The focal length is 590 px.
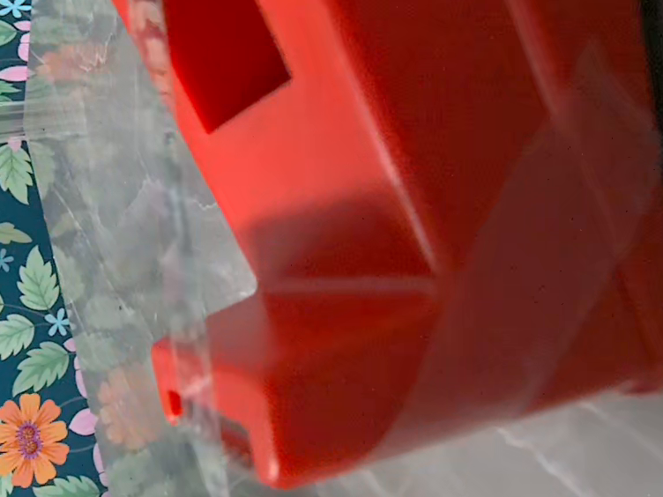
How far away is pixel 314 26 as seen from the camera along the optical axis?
0.208 ft

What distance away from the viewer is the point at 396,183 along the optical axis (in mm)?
65

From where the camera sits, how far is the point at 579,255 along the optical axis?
0.245 ft

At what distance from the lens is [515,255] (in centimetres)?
7.1

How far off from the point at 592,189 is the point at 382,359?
0.105ft

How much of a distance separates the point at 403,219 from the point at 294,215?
0.021 metres

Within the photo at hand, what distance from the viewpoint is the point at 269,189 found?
0.280 feet

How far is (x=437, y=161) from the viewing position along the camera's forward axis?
66mm

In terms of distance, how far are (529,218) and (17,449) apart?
2.542ft

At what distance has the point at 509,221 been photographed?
7.0cm

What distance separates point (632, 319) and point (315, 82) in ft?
0.162

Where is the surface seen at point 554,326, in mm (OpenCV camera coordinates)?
(26, 9, 75)

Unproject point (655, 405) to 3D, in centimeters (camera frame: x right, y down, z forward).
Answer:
(5.0, 2.4, 10.0)

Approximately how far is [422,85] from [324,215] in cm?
2.0

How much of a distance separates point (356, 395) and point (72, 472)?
0.767 m

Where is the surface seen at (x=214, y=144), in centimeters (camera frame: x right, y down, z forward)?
(-1.9, -1.5, 9.2)

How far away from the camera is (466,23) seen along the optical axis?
0.217ft

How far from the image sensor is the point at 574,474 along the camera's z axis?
0.114 meters
